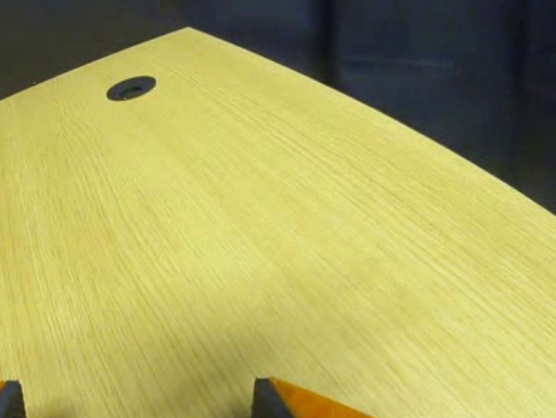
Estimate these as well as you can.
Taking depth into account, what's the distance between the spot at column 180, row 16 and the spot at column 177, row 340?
48.8 cm.
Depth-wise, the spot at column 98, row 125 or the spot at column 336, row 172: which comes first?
The spot at column 336, row 172.
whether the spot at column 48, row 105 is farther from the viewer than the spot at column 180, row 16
No.
